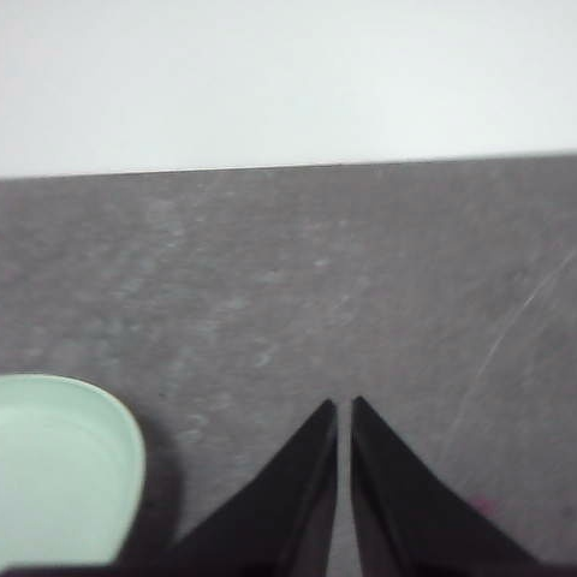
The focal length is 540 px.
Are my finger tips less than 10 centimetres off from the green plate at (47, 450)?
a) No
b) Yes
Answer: a
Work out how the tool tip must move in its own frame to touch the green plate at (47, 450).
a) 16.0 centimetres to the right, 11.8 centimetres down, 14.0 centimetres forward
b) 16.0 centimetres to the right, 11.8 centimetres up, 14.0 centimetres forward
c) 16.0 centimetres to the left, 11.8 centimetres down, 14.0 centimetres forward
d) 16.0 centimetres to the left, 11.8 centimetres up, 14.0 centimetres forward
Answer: c
